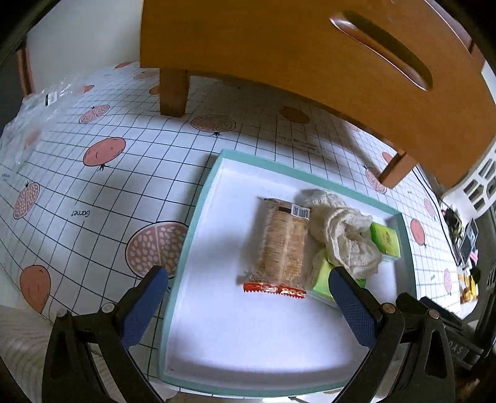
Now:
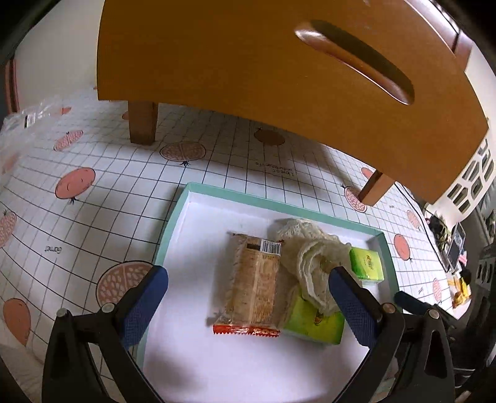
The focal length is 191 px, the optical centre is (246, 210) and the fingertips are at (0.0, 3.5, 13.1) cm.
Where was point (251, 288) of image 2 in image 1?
[282, 248]
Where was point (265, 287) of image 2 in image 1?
[295, 248]
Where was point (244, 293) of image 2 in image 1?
[275, 252]
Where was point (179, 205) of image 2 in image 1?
[213, 170]
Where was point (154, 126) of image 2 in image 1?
[184, 99]
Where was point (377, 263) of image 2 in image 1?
[395, 241]
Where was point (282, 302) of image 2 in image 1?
[309, 265]
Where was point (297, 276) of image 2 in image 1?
[323, 241]
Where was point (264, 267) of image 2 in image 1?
[294, 230]
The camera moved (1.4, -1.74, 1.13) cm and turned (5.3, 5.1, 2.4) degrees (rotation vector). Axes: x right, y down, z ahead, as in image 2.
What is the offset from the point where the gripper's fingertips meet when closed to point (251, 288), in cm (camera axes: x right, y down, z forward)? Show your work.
Match in image 1: (282, 248)
Lens distortion: too large to triangulate
Depth: about 14.7 cm
Right of the camera: about 0.4 cm
Down from the camera: about 6.3 cm
Offset = (right, down, depth) - fingertips = (0.4, 6.3, 14.7) - (0.0, 3.5, 13.1) = (0.4, 2.8, 1.6) cm
Would the fingertips close on that exact spot? no
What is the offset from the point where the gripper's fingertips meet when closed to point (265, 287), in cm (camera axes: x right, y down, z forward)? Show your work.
Match in image 1: (295, 248)
Lens distortion: too large to triangulate
Depth: about 14.9 cm
Right of the camera: about 1.6 cm
Down from the camera: about 6.4 cm
Offset = (right, down, depth) - fingertips = (1.6, 6.4, 14.9) - (0.0, 3.5, 13.1) = (1.6, 2.9, 1.8) cm
Would the fingertips close on that exact spot? no
